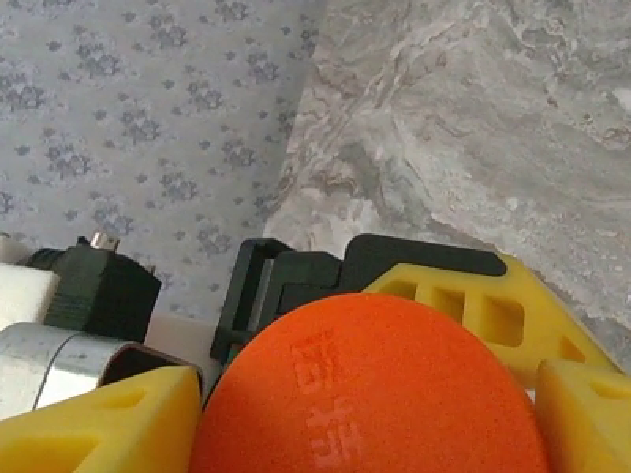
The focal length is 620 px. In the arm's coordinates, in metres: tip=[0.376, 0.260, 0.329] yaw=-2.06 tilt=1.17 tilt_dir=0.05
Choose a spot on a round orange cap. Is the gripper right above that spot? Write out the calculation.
Round orange cap: at (376, 462)
Spot straight below the gripper: (368, 394)
Gap right in the image ≈ 0.012 m
Gap up in the image ≈ -0.010 m
Image right, in the arm's axes = (cos(yaw), sin(yaw)) = (cos(-2.06), sin(-2.06)) = (-0.470, -0.883)
Image up, in the arm's axes = (-sin(yaw), cos(yaw)) = (0.883, -0.470)
Move = gap right · image right + gap up · image up = 0.012 · (-0.470, -0.883) + (-0.010) · (0.883, -0.470) = (-0.014, -0.006) m
Target = tip + move = (0.376, 0.260) + (-0.014, -0.006) = (0.362, 0.254) m
Length of the move = √((-0.014)² + (-0.006)²) = 0.015 m
Lined up (within 0.02 m)? 0.015 < 0.02, so yes
